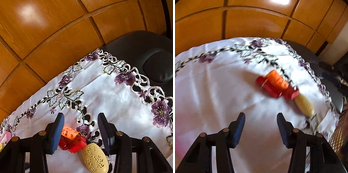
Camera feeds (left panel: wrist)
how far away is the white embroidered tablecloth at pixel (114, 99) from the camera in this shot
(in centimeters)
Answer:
23.4 centimeters
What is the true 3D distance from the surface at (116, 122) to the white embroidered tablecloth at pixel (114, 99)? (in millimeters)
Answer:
62 millimeters
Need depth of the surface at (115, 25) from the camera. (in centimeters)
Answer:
42.9 centimeters
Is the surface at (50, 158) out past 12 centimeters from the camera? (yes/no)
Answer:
Yes
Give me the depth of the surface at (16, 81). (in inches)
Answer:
16.4 inches
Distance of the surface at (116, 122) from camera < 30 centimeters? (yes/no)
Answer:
Yes
